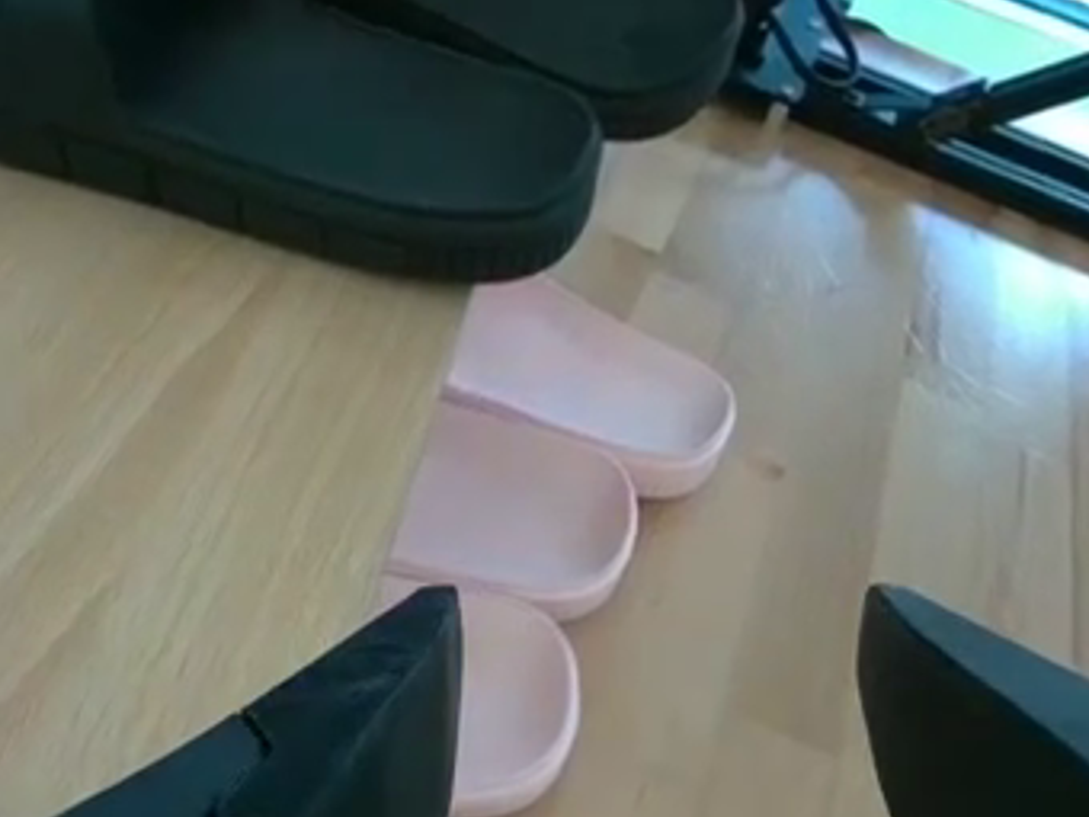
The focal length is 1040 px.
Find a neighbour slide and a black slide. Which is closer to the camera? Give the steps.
Neighbour slide: at (520, 674), depth ≈ 35.8 cm
Black slide: at (30, 8), depth ≈ 26.6 cm
Depths: 26.6 < 35.8
Answer: black slide
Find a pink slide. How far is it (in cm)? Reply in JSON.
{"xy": [555, 366], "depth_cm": 45.8}
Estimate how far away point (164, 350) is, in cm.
25.7
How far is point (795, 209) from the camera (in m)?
0.62
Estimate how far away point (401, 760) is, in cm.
8.2
